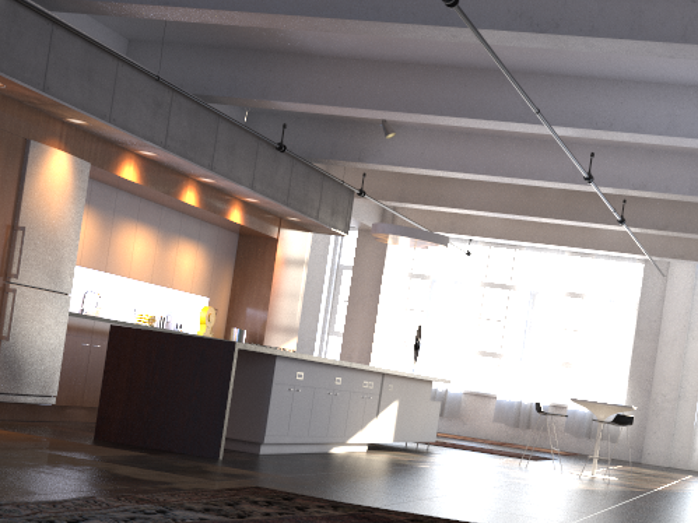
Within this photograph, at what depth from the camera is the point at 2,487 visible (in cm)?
648

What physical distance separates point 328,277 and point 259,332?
8.60 m

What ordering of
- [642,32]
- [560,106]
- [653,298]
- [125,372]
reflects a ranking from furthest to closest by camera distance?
[653,298] → [560,106] → [125,372] → [642,32]

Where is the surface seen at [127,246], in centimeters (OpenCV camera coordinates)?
(-238, -14, 1393)

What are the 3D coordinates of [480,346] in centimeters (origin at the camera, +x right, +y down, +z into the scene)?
(252, 161, 2367)

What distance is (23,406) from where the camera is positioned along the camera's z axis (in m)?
11.5

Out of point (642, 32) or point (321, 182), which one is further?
point (321, 182)

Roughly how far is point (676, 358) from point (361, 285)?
234 inches

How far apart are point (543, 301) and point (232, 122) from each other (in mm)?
11153

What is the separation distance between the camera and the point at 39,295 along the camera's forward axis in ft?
37.5

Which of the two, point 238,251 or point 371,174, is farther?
point 371,174

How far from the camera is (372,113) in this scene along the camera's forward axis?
1276cm

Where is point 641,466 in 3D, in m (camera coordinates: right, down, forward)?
(4.98, 3.48, 20.59)

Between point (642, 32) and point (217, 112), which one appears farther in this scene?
point (217, 112)

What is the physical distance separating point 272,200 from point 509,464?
4.36 m

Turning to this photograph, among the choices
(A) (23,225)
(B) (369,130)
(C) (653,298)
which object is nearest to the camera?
(A) (23,225)

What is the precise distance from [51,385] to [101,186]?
8.21 ft

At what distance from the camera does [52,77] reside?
10608mm

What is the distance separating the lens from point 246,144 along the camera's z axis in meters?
14.0

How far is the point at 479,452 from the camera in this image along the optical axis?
17.6m

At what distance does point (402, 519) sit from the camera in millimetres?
7227

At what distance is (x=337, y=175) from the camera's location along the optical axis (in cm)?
1893

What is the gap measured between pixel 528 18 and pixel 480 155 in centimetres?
608
